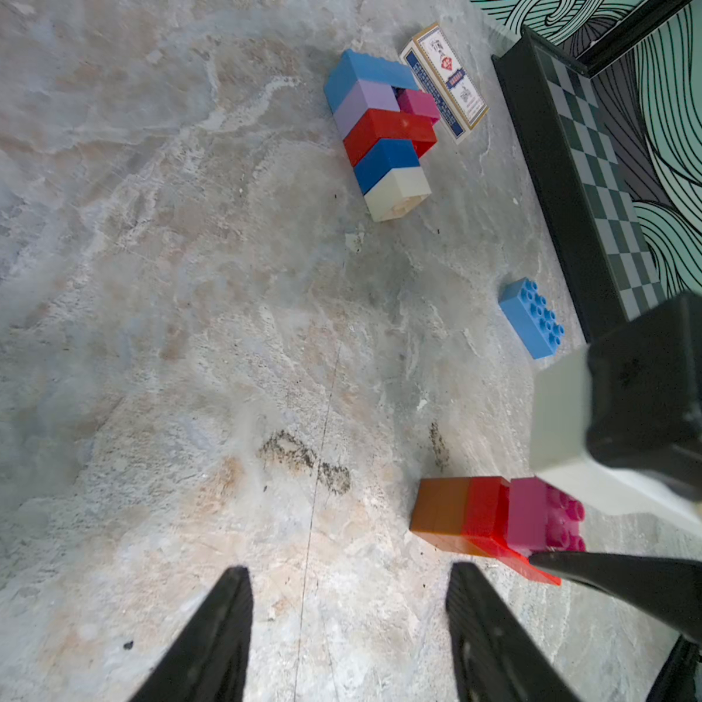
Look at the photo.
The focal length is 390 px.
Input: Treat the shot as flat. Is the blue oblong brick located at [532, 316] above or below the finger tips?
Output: Above.
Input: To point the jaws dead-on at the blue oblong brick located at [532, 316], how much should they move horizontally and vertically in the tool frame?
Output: Right 16 cm; down 4 cm.
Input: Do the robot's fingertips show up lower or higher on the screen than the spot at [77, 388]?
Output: Lower.
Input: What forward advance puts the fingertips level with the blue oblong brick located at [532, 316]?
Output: 26 cm.
